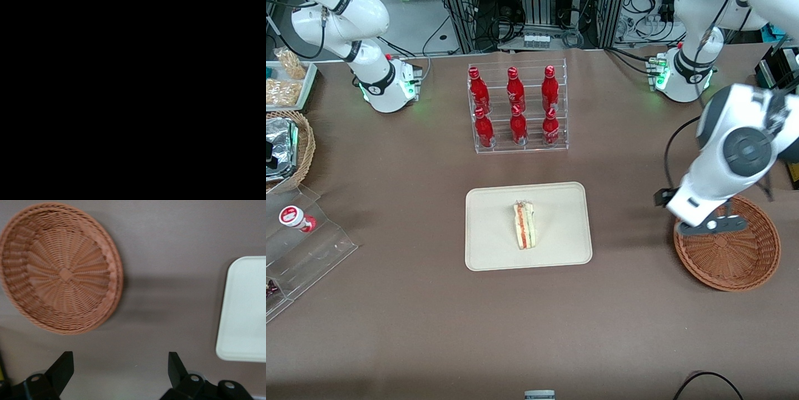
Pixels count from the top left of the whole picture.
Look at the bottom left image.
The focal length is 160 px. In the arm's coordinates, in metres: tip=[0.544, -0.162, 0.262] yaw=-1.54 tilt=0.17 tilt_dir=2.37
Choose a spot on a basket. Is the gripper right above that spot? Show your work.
Basket: pixel (60, 266)
Going straight down, the gripper lands at: (141, 294)
Offset right in the picture ≈ -0.199 m
Offset up in the picture ≈ 0.070 m
Picture right, in the arm's axes = (cos(yaw), sin(yaw)) = (cos(-1.54), sin(-1.54)) = (0.031, -1.000)
Picture up, in the arm's axes = (-sin(yaw), cos(yaw)) = (1.000, 0.031)
Move = offset right * picture right + offset up * picture up = -0.199 * (0.031, -1.000) + 0.070 * (1.000, 0.031) = (0.064, 0.201) m
Target = tip + move = (0.544, -0.162) + (0.064, 0.201) = (0.608, 0.039) m
Length of the move = sqrt(0.064^2 + 0.201^2) = 0.211 m
Lined up (within 0.02 m)? 0.211 >= 0.02, so no
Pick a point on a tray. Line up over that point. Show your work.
Tray: pixel (245, 312)
Going straight down, the gripper lands at: (141, 294)
Offset right in the picture ≈ 0.256 m
Offset up in the picture ≈ -0.042 m
Picture right, in the arm's axes = (cos(yaw), sin(yaw)) = (cos(-1.54), sin(-1.54)) = (0.031, -1.000)
Picture up, in the arm's axes = (-sin(yaw), cos(yaw)) = (1.000, 0.031)
Move = offset right * picture right + offset up * picture up = 0.256 * (0.031, -1.000) + (-0.042) * (1.000, 0.031) = (-0.034, -0.257) m
Target = tip + move = (0.544, -0.162) + (-0.034, -0.257) = (0.510, -0.419) m
Length of the move = sqrt((-0.034)^2 + (-0.257)^2) = 0.259 m
Already lined up (within 0.02 m)? 0.259 >= 0.02, so no
